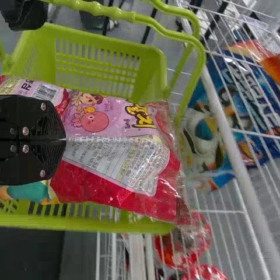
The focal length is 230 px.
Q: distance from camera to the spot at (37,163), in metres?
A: about 0.142 metres
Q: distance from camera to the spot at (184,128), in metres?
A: about 0.533 metres
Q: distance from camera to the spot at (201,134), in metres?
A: about 0.492 metres
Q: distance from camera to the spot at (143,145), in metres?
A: about 0.193 metres
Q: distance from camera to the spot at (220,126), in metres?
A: about 0.262 metres
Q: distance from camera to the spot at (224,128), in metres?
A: about 0.258 metres
